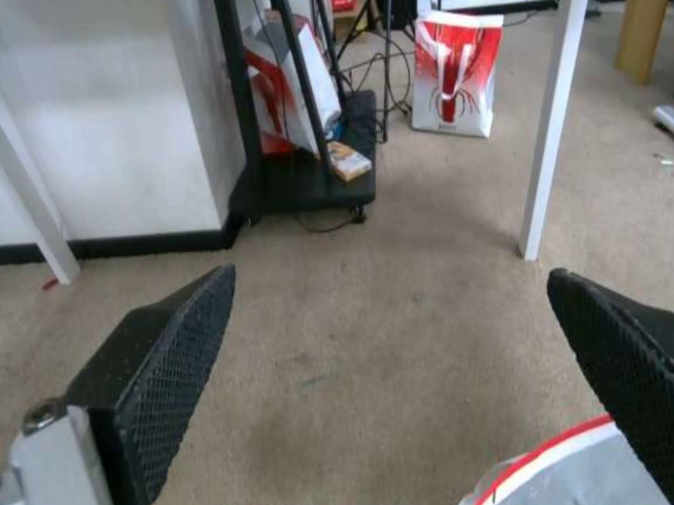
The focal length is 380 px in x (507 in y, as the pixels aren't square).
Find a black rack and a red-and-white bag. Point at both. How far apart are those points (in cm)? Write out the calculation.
Black rack: at (282, 182), depth ~ 109.3 cm
Red-and-white bag: at (456, 44), depth ~ 124.2 cm
Gap across the image ~ 65.7 cm
Depth gap = 124.2 - 109.3 = 14.9 cm
Distance = sqrt(gap across the image**2 + depth gap**2) = sqrt(65.7**2 + 14.9**2) = 67.4 cm
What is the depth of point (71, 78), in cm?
82.8
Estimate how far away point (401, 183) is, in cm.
118.5
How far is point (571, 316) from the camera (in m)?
0.109
